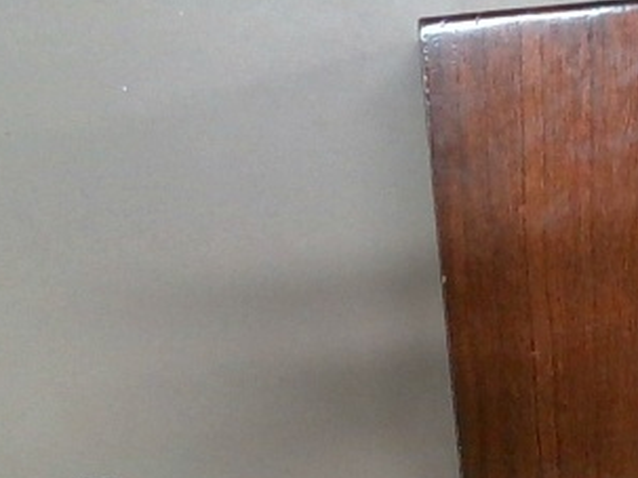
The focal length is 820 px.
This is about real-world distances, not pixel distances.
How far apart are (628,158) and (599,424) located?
12.0cm

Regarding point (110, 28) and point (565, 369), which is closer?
point (565, 369)

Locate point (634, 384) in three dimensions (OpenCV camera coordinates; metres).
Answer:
(0.141, 0.065, 0.354)

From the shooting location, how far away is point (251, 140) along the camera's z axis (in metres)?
0.562

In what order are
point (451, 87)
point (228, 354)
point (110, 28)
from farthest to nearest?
point (228, 354) → point (110, 28) → point (451, 87)

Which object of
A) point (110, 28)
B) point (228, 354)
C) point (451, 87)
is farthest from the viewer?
point (228, 354)

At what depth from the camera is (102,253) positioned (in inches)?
23.20

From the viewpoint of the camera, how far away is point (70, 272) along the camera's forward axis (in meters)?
0.595

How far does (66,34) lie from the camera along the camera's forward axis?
562mm

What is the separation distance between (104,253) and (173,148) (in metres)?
0.090

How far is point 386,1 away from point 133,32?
0.170 meters

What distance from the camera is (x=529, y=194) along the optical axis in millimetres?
343

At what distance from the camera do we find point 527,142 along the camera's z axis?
0.339 m

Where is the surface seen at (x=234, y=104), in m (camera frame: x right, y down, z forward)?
(-0.056, -0.092, 0.559)

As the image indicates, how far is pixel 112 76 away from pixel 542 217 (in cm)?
33.7

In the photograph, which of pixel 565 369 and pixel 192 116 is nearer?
pixel 565 369

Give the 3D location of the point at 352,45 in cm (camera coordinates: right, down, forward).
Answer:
(2.3, -13.0, 54.2)

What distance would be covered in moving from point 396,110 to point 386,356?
0.570 feet

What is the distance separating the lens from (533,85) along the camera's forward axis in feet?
1.095

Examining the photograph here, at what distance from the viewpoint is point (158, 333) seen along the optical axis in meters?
0.596

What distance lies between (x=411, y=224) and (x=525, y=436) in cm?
22.3

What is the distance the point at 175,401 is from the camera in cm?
60.5

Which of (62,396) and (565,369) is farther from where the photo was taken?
(62,396)
